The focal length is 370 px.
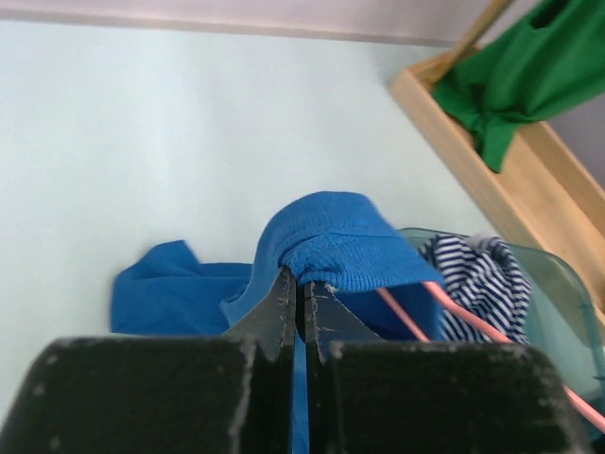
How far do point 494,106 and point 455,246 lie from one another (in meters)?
0.38

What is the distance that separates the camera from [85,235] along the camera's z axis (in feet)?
1.45

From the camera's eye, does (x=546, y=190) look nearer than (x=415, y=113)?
No

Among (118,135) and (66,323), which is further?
(118,135)

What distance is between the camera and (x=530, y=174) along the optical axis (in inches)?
28.85

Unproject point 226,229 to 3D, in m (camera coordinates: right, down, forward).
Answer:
(-0.107, -0.001, 0.500)

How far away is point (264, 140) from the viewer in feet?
1.87

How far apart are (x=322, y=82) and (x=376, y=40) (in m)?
0.20

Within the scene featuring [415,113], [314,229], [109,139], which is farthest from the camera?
[415,113]

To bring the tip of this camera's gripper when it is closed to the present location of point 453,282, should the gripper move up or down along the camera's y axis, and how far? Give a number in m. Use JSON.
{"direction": "down", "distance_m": 0.047}

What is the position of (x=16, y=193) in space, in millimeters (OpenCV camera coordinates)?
(-344, -43, 435)

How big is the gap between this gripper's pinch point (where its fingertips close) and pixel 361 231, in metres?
0.03

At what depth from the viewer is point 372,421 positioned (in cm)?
3.0

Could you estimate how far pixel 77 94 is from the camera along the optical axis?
50.3cm

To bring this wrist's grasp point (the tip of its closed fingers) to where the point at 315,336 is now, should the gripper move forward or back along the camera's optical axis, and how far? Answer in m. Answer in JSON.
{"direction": "back", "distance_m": 0.070}

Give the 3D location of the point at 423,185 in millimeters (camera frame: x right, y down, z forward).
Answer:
(203, -76, 639)

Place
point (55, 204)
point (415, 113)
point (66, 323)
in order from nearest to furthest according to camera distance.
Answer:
point (66, 323) → point (55, 204) → point (415, 113)

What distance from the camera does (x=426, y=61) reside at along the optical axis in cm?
68.3

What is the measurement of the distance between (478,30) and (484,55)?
46 mm

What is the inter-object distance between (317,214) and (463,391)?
12.0 cm

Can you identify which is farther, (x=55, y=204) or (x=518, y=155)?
(x=518, y=155)

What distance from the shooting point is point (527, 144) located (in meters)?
0.76

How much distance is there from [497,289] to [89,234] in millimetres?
498

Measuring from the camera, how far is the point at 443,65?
703 mm

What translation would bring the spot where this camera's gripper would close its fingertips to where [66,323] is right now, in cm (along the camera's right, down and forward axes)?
(-26.3, 8.5, 25.5)

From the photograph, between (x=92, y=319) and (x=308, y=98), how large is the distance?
1.509ft

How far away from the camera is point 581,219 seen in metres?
0.73
